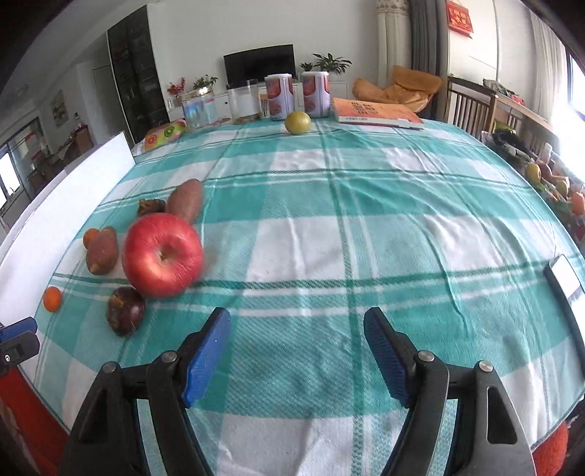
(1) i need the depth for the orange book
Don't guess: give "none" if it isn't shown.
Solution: 43.0 centimeters.
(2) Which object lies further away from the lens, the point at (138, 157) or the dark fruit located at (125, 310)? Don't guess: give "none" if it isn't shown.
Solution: The point at (138, 157).
